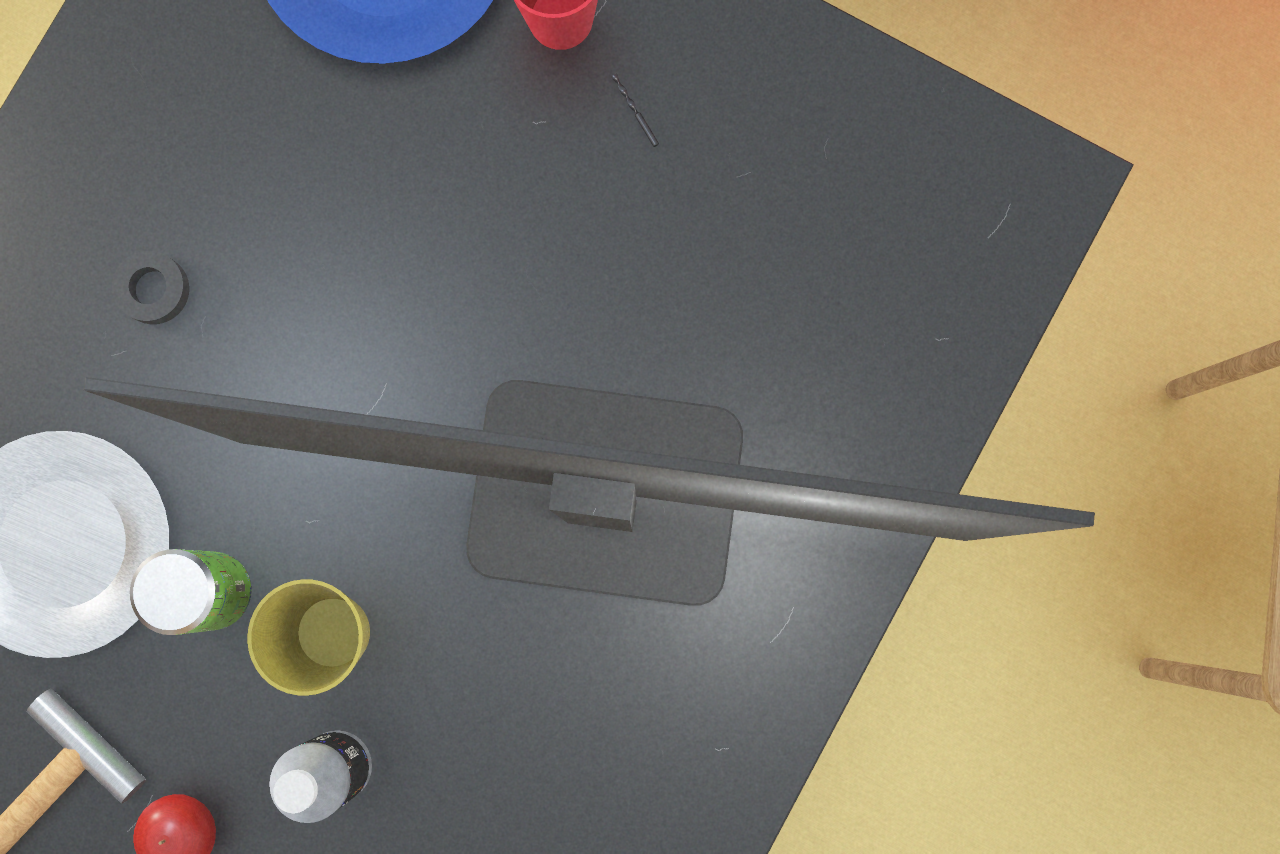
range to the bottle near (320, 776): 1.19 metres
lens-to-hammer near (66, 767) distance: 1.30 metres
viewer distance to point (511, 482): 1.34 metres
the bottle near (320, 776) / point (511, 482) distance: 0.29 metres
